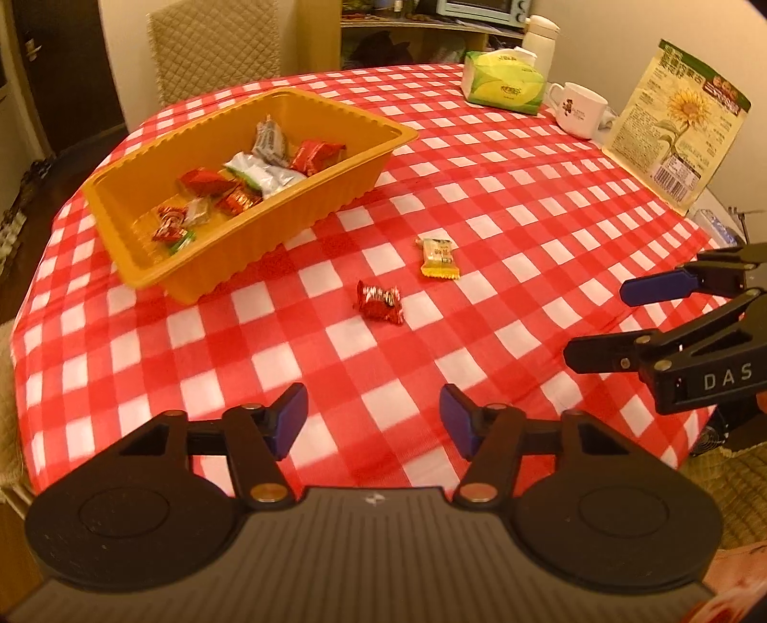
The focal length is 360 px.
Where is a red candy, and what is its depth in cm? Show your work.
Location: (377, 304)
Edge pixels: (357, 298), (402, 307)
Apparent size = sqrt((402 - 357)^2 + (307 - 298)^2) = 46 px
Physical size ≈ 3.3 cm
Distance from the camera = focal length * physical size / apparent size = 360 * 3.3 / 46 = 25.8 cm
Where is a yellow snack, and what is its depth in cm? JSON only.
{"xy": [437, 251], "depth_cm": 28.8}
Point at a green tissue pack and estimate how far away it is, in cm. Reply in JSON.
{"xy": [496, 78], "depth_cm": 49.1}
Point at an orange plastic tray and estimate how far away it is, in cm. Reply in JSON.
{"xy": [123, 195], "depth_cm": 29.3}
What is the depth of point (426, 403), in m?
0.22
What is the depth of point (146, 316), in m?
0.24
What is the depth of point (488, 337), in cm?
25.6
